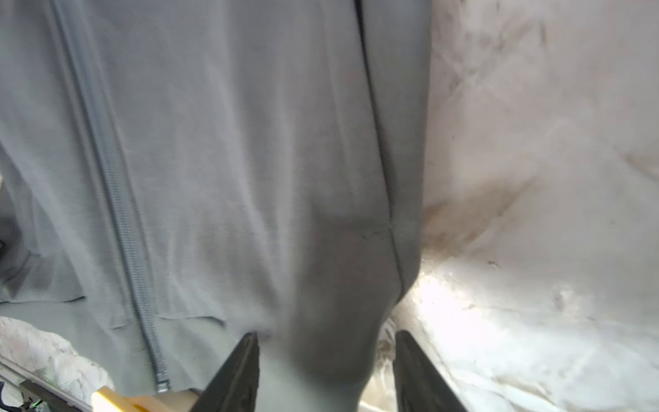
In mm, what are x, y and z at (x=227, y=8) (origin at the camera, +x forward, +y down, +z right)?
(111, -76, -42)

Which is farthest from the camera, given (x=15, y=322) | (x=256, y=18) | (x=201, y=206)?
(x=15, y=322)

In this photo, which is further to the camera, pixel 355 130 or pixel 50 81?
pixel 50 81

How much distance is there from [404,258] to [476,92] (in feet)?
0.22

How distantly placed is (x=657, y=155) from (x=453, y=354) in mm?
99

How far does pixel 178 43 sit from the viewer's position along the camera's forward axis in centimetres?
12.8

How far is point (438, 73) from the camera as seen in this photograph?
0.351 feet

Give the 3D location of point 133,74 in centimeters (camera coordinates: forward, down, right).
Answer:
(13.8, -6.2, -9.9)

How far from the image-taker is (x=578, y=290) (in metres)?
0.10

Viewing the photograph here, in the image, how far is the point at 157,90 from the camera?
5.36 inches

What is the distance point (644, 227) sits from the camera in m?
0.09

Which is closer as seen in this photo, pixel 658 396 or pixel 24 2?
pixel 658 396

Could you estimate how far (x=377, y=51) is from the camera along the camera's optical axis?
10.6 centimetres

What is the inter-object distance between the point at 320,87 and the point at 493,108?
0.213ft

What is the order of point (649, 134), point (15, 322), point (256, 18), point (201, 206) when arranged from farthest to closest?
point (15, 322), point (201, 206), point (256, 18), point (649, 134)

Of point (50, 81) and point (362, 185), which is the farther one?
point (50, 81)

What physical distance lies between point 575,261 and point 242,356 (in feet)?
0.38

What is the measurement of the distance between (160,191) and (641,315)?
0.20 m

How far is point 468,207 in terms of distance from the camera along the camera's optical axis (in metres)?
0.11

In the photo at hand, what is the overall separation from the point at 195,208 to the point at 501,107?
138 millimetres

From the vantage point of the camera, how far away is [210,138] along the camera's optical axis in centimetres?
12.9

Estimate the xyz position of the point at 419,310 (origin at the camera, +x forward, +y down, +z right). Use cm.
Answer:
(13.4, 4.4, 4.1)

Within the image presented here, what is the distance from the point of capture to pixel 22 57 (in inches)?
5.88
